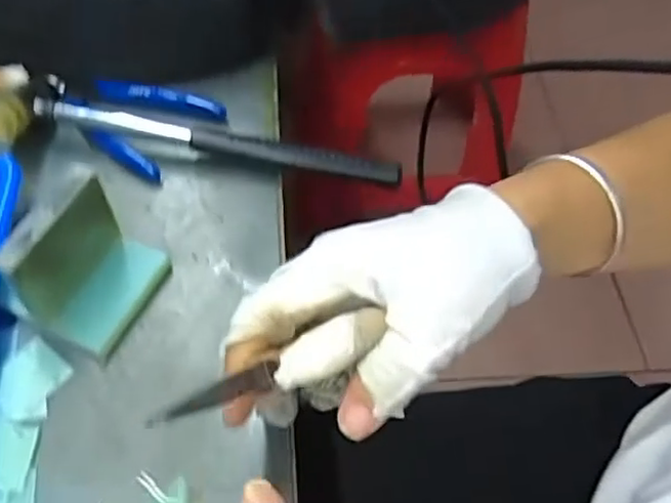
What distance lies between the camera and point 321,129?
1038 millimetres

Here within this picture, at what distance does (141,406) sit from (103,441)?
2.4 cm

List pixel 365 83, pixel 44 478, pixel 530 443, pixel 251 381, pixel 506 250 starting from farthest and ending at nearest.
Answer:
pixel 365 83, pixel 530 443, pixel 44 478, pixel 506 250, pixel 251 381

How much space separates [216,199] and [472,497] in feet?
0.944

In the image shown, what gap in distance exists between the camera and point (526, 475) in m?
0.504

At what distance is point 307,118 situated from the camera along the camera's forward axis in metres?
1.001

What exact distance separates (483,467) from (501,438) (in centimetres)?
2.7

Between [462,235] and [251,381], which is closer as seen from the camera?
[251,381]

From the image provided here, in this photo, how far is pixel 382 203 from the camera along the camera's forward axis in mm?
1168

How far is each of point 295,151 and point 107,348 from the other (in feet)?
0.508

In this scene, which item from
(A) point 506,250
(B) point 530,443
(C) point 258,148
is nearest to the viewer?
(A) point 506,250

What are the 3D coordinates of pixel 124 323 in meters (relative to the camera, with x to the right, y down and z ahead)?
(-0.111, 0.038, 0.341)

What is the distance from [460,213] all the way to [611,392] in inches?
12.59

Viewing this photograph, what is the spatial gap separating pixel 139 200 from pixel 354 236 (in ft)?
0.557

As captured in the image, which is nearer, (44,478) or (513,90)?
(44,478)

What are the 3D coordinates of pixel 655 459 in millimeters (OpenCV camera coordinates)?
(175, 115, 389)

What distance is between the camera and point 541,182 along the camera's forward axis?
0.992ft

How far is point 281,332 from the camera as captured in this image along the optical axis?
255mm

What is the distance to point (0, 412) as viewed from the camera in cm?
30.9

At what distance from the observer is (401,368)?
242mm

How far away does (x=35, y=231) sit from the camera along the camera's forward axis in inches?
11.57

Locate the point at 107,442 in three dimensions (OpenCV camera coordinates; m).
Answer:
(-0.109, 0.091, 0.310)

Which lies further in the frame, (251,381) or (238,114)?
(238,114)
